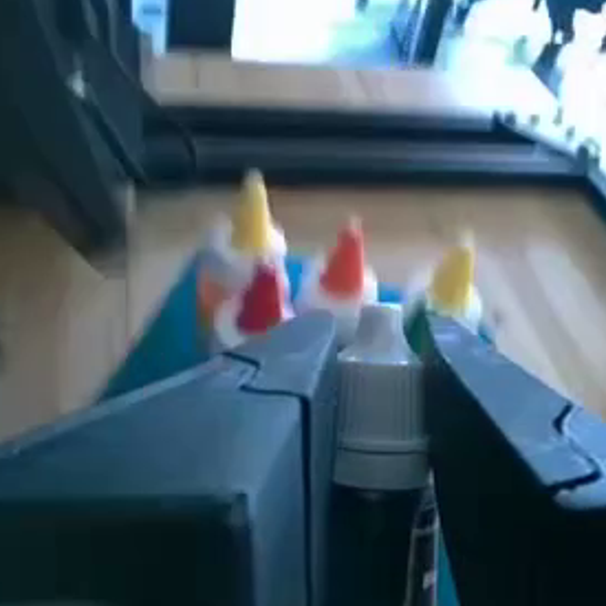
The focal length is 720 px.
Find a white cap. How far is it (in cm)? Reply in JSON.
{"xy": [382, 463], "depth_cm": 8.7}
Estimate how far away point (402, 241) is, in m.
0.44
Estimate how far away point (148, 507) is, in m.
0.04
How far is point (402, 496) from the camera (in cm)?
8.8
